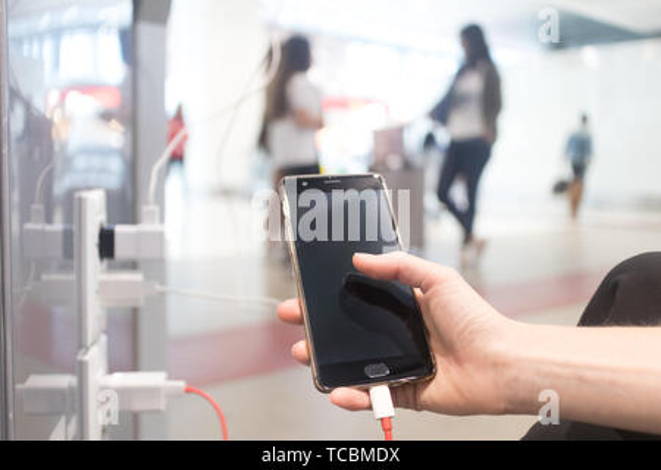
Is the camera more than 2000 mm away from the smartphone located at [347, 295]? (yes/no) No
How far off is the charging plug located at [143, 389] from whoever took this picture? 750 mm
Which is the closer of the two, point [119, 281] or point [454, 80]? Point [119, 281]
